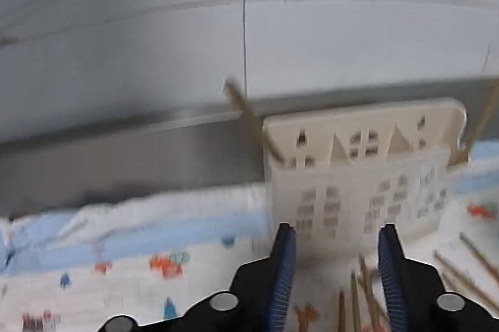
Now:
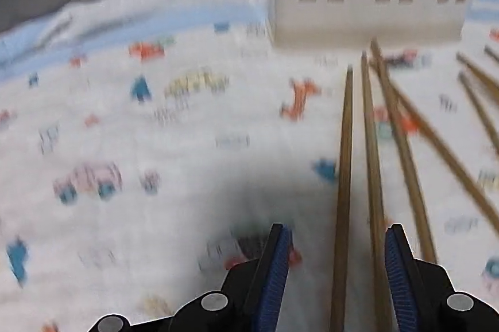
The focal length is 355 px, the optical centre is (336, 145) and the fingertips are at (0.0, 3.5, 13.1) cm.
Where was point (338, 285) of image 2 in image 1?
out of view
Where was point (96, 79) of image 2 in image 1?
[127, 294]
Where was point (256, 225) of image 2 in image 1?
out of view
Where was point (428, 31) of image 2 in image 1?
[410, 236]
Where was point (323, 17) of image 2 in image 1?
[317, 248]
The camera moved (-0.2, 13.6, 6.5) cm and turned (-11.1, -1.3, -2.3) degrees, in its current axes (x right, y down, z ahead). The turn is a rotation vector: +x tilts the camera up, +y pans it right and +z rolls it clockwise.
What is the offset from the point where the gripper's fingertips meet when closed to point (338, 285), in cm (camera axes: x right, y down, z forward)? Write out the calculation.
In image 1: out of view, so can't triangulate
Estimated depth ≈ 16.9 cm
Right of the camera ≈ 0.1 cm
Down from the camera ≈ 7.0 cm
Offset = (right, down, depth) - fingertips = (0.1, 7.0, 16.9) - (0.0, 3.5, 13.1) = (0.1, 3.5, 3.8) cm
Between the fingers? no
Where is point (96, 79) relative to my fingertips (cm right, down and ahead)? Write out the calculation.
In image 1: (127, 294)
Lens distortion: too large to triangulate
Estimated depth ≈ 24.3 cm
Right of the camera ≈ -20.1 cm
Down from the camera ≈ -5.5 cm
Offset = (right, down, depth) - fingertips = (-20.1, -5.5, 24.3) - (0.0, 3.5, 13.1) = (-20.1, -9.0, 11.2) cm
Between the fingers? no
